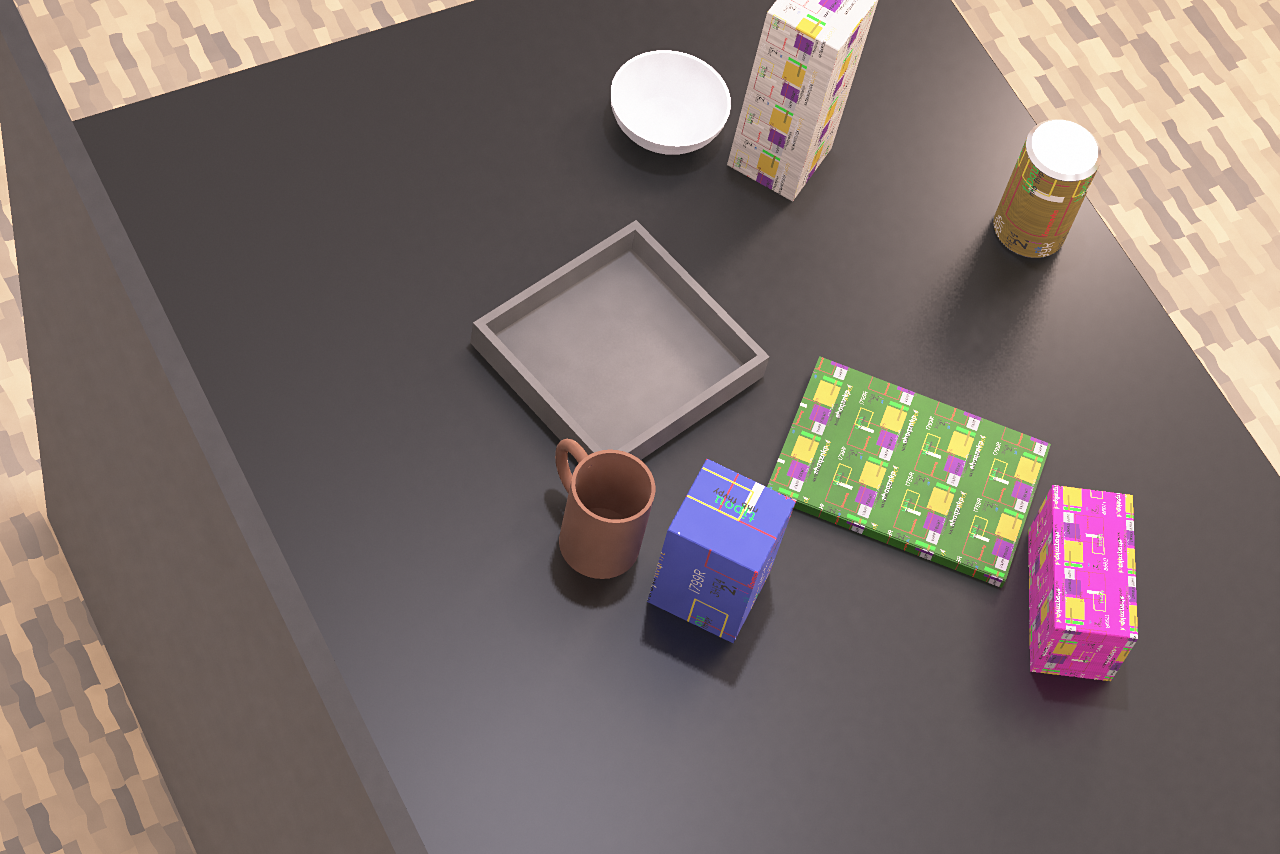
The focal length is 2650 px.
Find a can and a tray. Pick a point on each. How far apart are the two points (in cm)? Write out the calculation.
Can: pixel (1047, 188), depth ≈ 225.7 cm
Tray: pixel (619, 347), depth ≈ 223.5 cm
Gap across the image ≈ 38.9 cm
Depth gap = 225.7 - 223.5 = 2.2 cm
Distance = √(gap across the image² + depth gap²) = √(38.9² + 2.2²) = 39.0 cm
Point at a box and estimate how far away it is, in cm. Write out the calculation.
Location: (1082, 583)
Edges: (1081, 489), (1084, 677)
Size in the image = √((1084 - 1081)² + (677 - 489)²) = 188 px
True size ≈ 15.0 cm
Distance = focal length × true size / size in the image = 2650 × 15.0 / 188 = 211.4 cm
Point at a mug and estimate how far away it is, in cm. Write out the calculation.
Location: (605, 497)
Edges: (605, 450), (605, 578)
Size in the image = 578 - 450 = 128 px
True size ≈ 10.6 cm
Distance = focal length × true size / size in the image = 2650 × 10.6 / 128 = 219.5 cm
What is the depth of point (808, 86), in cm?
221.8
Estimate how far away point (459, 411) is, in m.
2.185
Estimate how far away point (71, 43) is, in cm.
317.7
